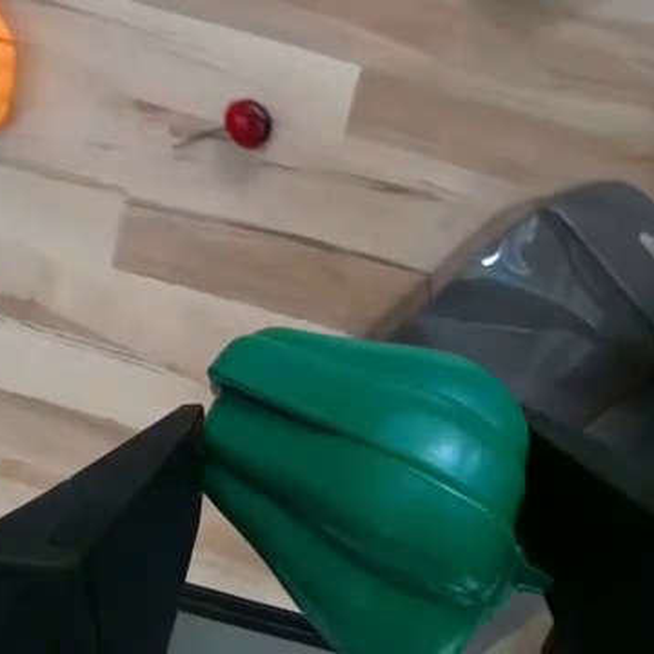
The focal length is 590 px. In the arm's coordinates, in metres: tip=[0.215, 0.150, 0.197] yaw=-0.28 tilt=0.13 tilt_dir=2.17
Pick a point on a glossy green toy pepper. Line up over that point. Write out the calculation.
Glossy green toy pepper: pixel (367, 433)
Going straight down, the gripper lands at: (360, 428)
Offset right in the picture ≈ 0.001 m
Offset up in the picture ≈ 0.011 m
Picture right, in the arm's axes = (cos(yaw), sin(yaw)) = (cos(-0.28), sin(-0.28)) = (0.961, -0.276)
Picture up, in the arm's axes = (-sin(yaw), cos(yaw)) = (0.276, 0.961)
Move = offset right · picture right + offset up · picture up = 0.001 · (0.961, -0.276) + 0.011 · (0.276, 0.961) = (0.004, 0.010) m
Goal = tip + move = (0.215, 0.150) + (0.004, 0.010) = (0.219, 0.160) m
Distance to move = √(0.004² + 0.010²) = 0.011 m
Lined up before moving (within 0.02 m)? 0.011 < 0.02, so yes
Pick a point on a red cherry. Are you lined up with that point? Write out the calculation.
Red cherry: pixel (246, 115)
Going straight down, the gripper lands at: (360, 428)
Offset right in the picture ≈ -0.058 m
Offset up in the picture ≈ 0.069 m
Picture right, in the arm's axes = (cos(yaw), sin(yaw)) = (cos(-0.28), sin(-0.28)) = (0.961, -0.276)
Picture up, in the arm's axes = (-sin(yaw), cos(yaw)) = (0.276, 0.961)
Move = offset right · picture right + offset up · picture up = -0.058 · (0.961, -0.276) + 0.069 · (0.276, 0.961) = (-0.037, 0.082) m
Goal = tip + move = (0.215, 0.150) + (-0.037, 0.082) = (0.178, 0.232) m
Distance to move = √((-0.037)² + 0.082²) = 0.090 m
Lined up (within 0.02 m)? 0.090 ≥ 0.02, so no
